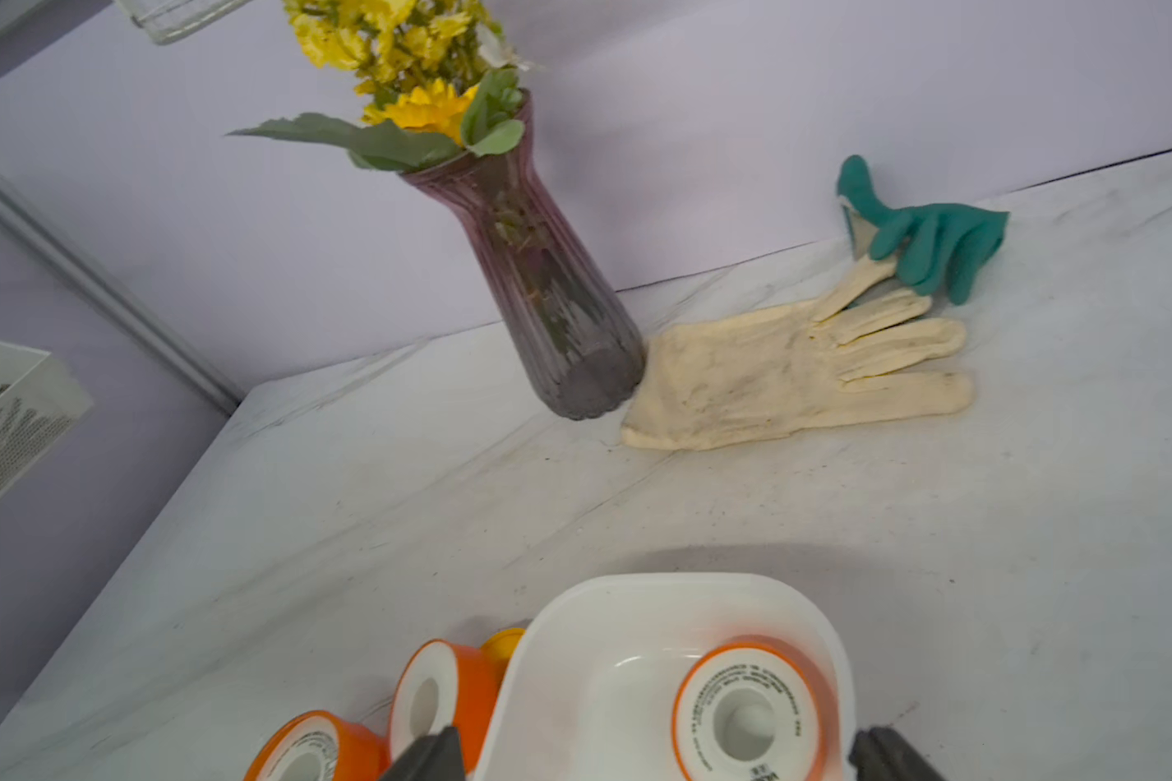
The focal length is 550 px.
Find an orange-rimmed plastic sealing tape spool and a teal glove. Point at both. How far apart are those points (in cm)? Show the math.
Orange-rimmed plastic sealing tape spool: at (321, 760), depth ~ 30.8 cm
Teal glove: at (951, 236), depth ~ 38.6 cm
Gap in the image plane ~ 49.5 cm
Depth gap = 38.6 - 30.8 = 7.8 cm
Distance = sqrt(gap in the image plane**2 + depth gap**2) = sqrt(49.5**2 + 7.8**2) = 50.1 cm
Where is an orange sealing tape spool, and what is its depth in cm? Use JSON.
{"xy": [447, 688], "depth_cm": 30.8}
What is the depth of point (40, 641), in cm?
59.3
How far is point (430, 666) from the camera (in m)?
0.327
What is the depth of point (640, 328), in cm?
52.9
